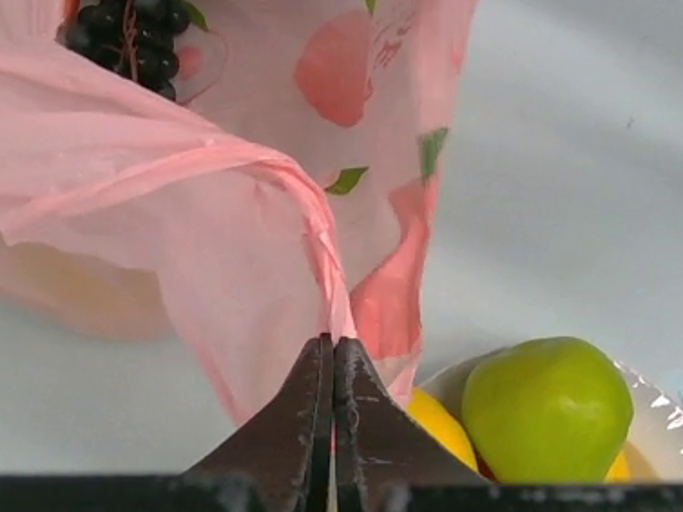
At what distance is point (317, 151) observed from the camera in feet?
1.327

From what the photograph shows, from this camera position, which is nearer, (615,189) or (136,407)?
(136,407)

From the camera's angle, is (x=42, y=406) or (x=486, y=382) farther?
(x=42, y=406)

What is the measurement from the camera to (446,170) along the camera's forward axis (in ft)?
1.411

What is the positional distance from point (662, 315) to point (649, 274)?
26 millimetres

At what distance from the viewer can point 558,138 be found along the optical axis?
44.5 cm

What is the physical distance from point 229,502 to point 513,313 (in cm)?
38.9

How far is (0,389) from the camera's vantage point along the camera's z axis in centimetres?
36.6

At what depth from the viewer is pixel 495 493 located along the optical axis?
0.034 m

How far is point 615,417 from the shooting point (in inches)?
11.74

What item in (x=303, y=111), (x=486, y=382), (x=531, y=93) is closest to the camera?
(x=486, y=382)

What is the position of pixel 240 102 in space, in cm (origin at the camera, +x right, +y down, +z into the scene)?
(-5.9, -8.9, 41.1)

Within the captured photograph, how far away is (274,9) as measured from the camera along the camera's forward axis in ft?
1.363

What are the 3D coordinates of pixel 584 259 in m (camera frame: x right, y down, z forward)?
(0.146, 0.002, 0.425)

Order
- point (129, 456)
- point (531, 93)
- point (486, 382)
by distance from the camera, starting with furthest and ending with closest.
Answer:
point (531, 93), point (129, 456), point (486, 382)

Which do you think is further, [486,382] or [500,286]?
[500,286]

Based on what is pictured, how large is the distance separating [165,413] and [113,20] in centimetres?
21.0

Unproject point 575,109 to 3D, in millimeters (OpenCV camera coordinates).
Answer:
(149, -93, 452)

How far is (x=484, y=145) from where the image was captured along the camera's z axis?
438mm

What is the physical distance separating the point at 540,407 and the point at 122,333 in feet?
0.720

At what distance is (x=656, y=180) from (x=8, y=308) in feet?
1.282

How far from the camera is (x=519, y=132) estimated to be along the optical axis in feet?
1.453

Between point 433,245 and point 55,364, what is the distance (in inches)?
8.65
